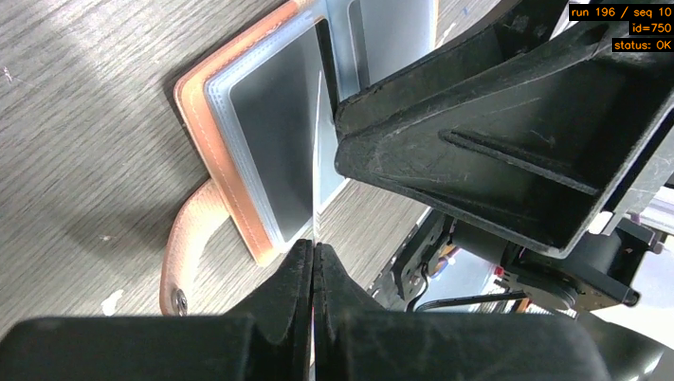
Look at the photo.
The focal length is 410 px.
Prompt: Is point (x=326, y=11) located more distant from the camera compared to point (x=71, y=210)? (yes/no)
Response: yes

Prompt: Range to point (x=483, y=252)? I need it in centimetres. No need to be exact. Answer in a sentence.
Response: Point (x=483, y=252) has a depth from the camera of 38 centimeters.

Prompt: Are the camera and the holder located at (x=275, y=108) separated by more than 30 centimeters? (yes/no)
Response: no

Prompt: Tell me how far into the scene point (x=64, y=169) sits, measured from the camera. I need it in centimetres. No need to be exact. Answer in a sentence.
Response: The range from the camera to point (x=64, y=169) is 11 centimeters.

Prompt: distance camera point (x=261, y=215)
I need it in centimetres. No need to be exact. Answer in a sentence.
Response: Along the camera's viewing axis, point (x=261, y=215) is 17 centimeters out.

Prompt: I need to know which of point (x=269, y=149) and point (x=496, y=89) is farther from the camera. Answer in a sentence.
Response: In terms of distance to the camera, between point (x=269, y=149) and point (x=496, y=89) the larger belongs to point (x=269, y=149).

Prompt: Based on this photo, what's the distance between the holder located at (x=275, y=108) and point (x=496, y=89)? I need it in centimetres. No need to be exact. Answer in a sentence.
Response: Measured in 3D, the distance from the holder located at (x=275, y=108) to point (x=496, y=89) is 8 centimeters.

